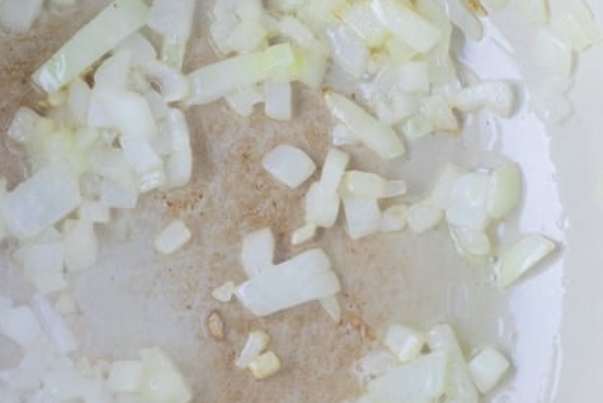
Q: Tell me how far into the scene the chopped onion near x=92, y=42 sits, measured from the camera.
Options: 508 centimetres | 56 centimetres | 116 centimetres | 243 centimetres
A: 56 centimetres
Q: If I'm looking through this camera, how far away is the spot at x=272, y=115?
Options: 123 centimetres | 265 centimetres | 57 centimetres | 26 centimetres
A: 57 centimetres
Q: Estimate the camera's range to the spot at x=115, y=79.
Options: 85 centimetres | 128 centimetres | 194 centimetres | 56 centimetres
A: 56 centimetres
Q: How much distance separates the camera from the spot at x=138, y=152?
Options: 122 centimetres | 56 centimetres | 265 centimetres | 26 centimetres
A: 56 centimetres
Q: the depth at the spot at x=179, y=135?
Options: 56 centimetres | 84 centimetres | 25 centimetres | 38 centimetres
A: 56 centimetres
